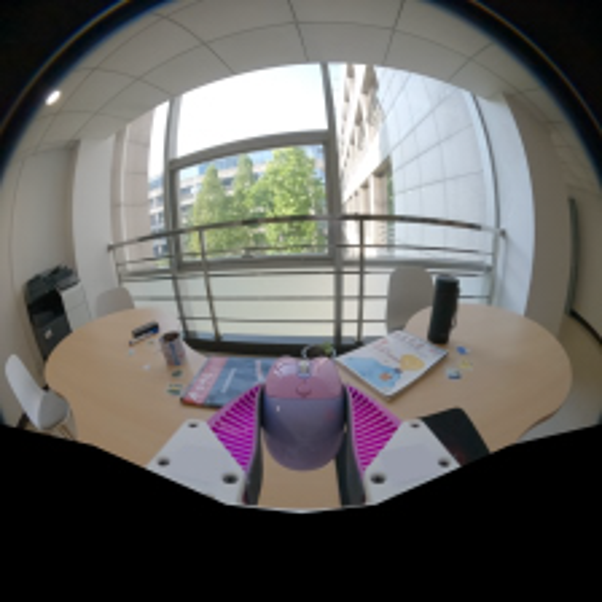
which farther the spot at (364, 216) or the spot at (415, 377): spot at (364, 216)
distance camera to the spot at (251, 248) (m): 1.89
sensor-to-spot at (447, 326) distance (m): 0.63
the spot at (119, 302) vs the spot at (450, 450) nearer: spot at (450, 450)
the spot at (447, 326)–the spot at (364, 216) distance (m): 1.20
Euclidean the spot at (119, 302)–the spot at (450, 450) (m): 1.96
